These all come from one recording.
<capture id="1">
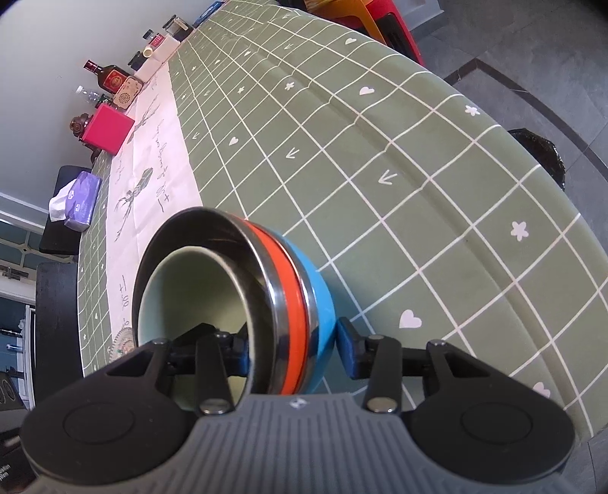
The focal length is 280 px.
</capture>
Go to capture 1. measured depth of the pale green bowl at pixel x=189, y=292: 156 mm
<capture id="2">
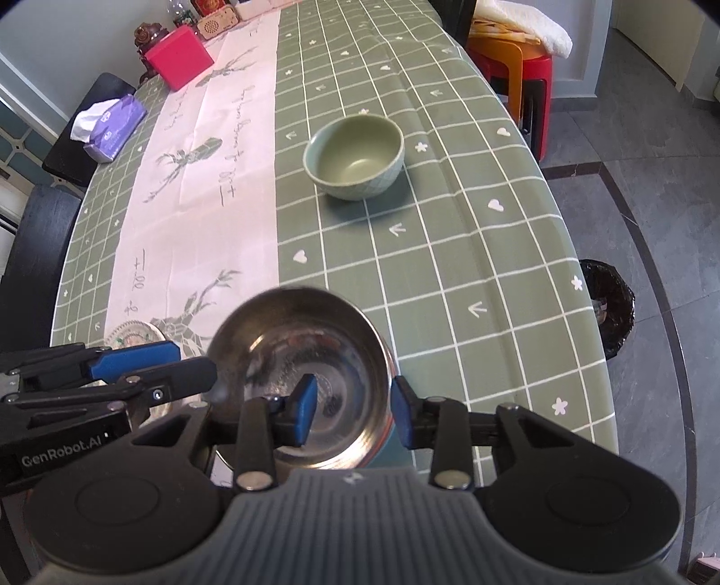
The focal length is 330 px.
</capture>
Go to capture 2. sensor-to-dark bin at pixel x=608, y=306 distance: 725 mm
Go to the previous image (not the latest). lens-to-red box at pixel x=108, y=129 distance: 612 mm
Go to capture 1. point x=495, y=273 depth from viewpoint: 151 mm
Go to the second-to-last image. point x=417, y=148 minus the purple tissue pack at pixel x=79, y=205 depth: -414 mm
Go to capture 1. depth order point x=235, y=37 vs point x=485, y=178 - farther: point x=235, y=37
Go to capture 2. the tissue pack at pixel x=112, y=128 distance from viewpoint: 536 mm
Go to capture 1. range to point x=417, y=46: 1075 mm
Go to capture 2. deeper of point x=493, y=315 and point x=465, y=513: point x=493, y=315
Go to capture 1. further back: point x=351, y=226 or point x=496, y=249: point x=351, y=226
